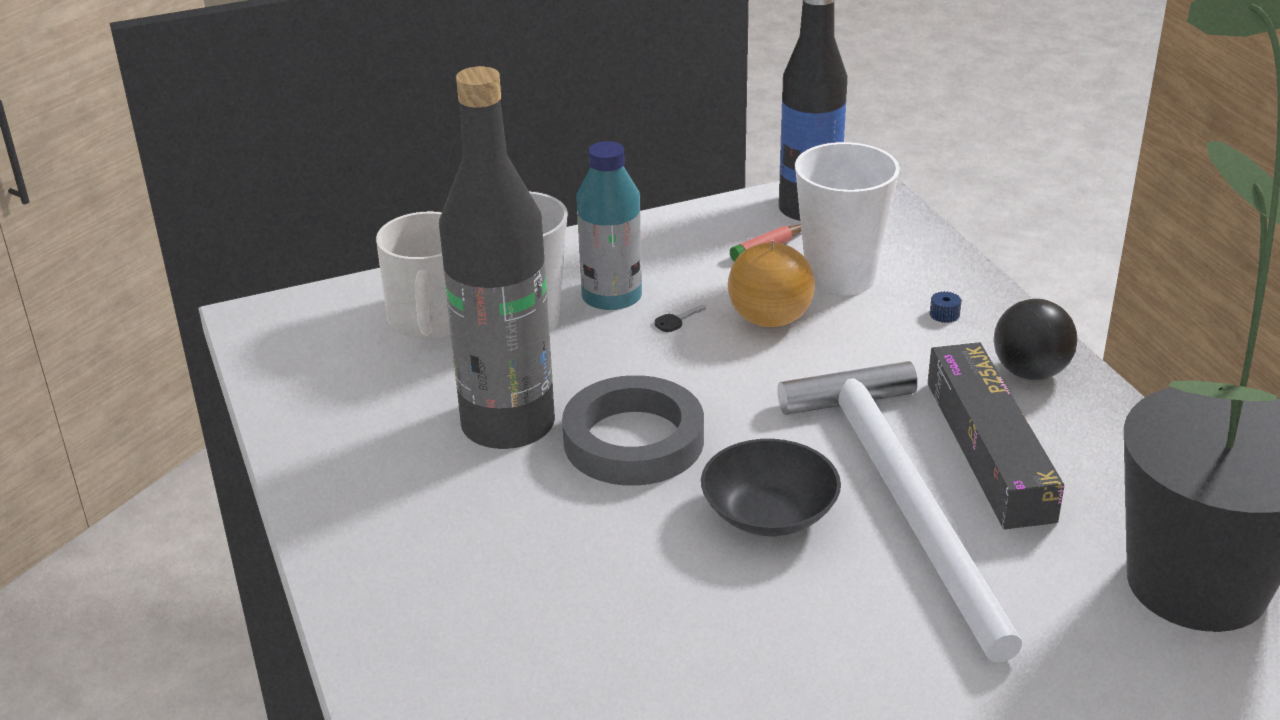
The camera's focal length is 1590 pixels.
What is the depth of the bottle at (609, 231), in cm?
142.9
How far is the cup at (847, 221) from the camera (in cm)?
142.4
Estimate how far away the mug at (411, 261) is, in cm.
143.5
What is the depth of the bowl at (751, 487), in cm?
116.7
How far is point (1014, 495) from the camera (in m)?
1.14
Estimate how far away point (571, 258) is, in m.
1.48
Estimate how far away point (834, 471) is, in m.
1.17
